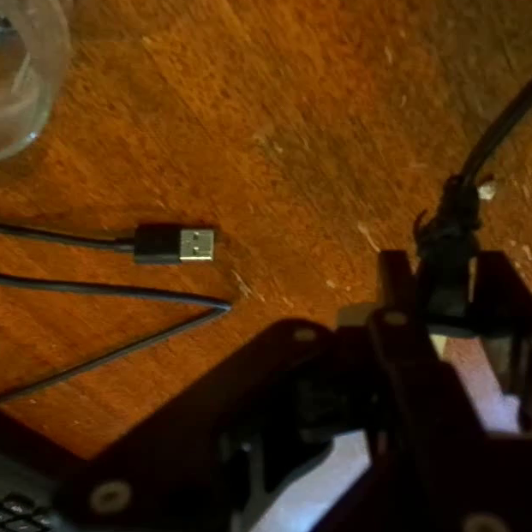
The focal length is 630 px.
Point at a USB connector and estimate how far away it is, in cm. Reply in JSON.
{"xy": [169, 245], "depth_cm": 24.2}
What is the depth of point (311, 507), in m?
0.406
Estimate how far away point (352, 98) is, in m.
0.218
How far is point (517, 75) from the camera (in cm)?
21.8
